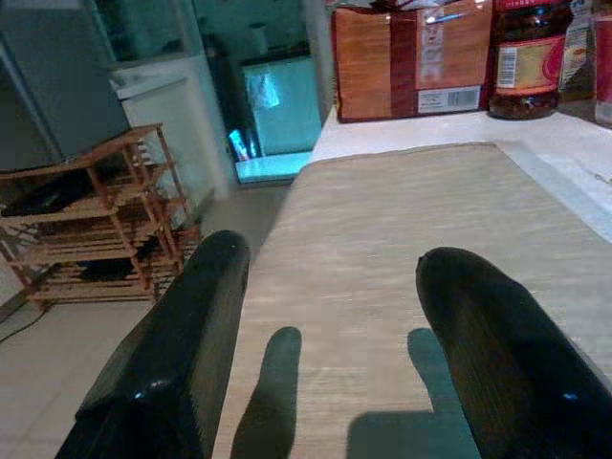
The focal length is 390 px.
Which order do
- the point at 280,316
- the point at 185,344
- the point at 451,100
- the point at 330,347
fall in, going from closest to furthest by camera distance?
the point at 185,344 → the point at 330,347 → the point at 280,316 → the point at 451,100

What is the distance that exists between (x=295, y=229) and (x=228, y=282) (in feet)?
0.561

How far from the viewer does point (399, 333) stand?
0.157 metres

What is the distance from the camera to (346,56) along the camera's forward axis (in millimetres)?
437

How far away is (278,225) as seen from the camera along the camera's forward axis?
265mm

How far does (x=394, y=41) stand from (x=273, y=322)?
1.178 ft

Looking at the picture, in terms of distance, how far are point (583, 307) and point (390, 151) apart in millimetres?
227

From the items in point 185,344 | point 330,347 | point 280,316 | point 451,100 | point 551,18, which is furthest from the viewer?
point 451,100

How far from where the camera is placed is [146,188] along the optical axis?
58.06 inches

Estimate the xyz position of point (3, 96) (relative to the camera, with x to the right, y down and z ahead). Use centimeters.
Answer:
(-86.4, -37.2, 108.7)

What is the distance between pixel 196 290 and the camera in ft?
0.242

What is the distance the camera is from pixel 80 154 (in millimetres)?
1264

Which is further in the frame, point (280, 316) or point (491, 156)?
point (491, 156)

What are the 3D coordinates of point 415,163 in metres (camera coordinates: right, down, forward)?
(0.089, -0.053, 0.321)

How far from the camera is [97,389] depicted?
0.060 meters

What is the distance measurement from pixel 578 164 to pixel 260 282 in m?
0.239

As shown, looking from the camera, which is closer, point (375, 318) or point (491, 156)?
point (375, 318)

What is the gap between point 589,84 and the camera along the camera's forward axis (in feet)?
1.258

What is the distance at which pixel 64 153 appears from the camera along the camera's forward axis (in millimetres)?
1200

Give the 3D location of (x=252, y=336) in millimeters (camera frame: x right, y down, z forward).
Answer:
(-25, 48, 169)

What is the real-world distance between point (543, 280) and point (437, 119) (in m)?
0.308

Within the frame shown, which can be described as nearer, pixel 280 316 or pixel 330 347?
pixel 330 347

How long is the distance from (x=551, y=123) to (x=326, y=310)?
1.048 feet
